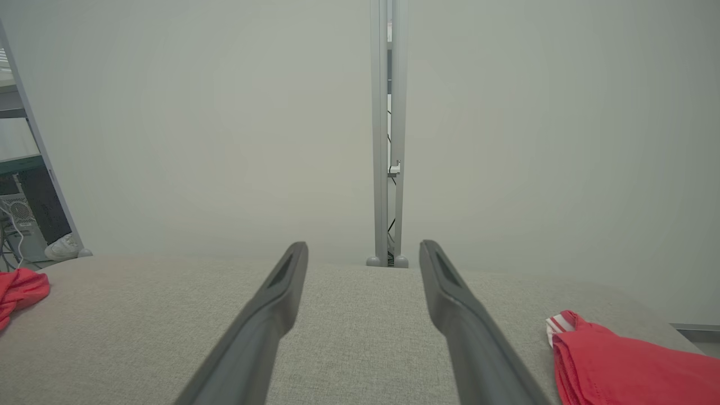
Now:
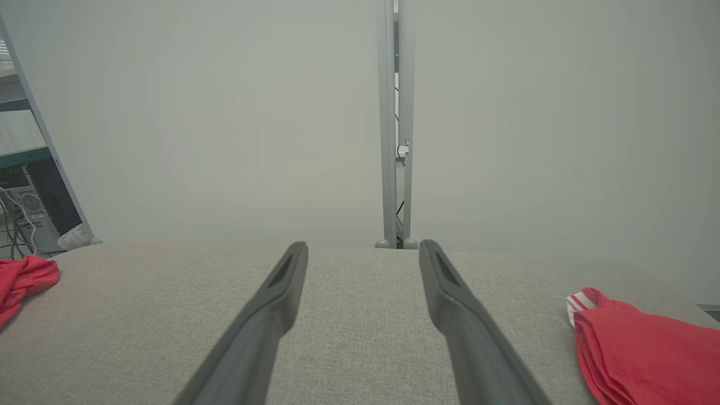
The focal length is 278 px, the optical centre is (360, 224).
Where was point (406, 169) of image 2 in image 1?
[397, 187]
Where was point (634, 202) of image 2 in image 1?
[616, 225]
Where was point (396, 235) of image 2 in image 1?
[388, 252]
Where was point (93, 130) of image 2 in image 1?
[88, 141]
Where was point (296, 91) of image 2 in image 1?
[292, 111]
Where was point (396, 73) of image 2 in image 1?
[389, 94]
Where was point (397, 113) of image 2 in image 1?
[390, 134]
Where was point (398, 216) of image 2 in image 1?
[389, 233]
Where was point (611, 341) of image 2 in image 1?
[585, 363]
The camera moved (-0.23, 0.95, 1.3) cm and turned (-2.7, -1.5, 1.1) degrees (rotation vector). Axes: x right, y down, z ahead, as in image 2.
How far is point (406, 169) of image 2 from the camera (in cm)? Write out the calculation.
In image 1: (397, 187)
Lens distortion: small
Corrected for the turn = (397, 187) rotated by (2.7, 1.5, -1.1) degrees = (404, 173)
Shift in y = 173 - 169 = 4 px, too small to triangulate
Depth ~ 67.1 cm
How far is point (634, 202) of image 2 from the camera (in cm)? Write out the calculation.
In image 1: (616, 225)
Lens distortion: too large to triangulate
Depth ~ 59.9 cm
